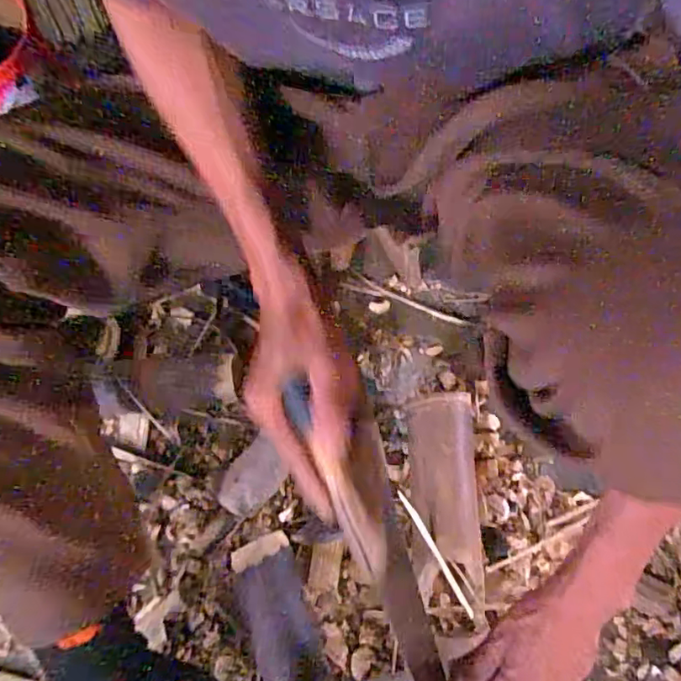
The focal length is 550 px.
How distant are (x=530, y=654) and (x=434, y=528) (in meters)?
0.171

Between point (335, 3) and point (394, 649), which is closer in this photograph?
point (335, 3)

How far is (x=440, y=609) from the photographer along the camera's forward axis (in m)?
0.524

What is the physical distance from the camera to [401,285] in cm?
65.0

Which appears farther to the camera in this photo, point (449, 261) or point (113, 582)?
point (449, 261)

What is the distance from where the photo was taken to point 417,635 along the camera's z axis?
0.520m

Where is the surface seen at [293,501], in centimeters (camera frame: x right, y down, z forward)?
(-4.4, 16.9, 58.1)

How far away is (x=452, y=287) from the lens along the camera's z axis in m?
0.633

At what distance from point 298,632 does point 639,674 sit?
33.1 centimetres

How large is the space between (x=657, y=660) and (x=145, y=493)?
0.538m

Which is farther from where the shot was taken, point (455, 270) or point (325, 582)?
point (455, 270)

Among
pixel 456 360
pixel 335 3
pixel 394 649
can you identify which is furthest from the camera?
pixel 456 360

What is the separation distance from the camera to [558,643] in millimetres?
354

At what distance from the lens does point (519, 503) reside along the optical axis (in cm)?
55.4

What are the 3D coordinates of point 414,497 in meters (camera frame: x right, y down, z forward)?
(0.079, 0.160, 0.548)

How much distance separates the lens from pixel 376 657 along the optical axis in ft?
1.705

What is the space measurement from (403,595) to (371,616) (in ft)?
0.123

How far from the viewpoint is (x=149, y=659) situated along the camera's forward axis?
54.1cm

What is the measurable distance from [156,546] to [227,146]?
0.407 m

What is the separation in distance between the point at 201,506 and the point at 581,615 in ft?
1.294

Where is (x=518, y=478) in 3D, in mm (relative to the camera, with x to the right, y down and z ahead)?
(192, 149, 564)

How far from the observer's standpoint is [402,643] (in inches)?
20.44

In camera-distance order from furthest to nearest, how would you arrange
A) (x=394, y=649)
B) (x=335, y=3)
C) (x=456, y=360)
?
(x=456, y=360) → (x=394, y=649) → (x=335, y=3)
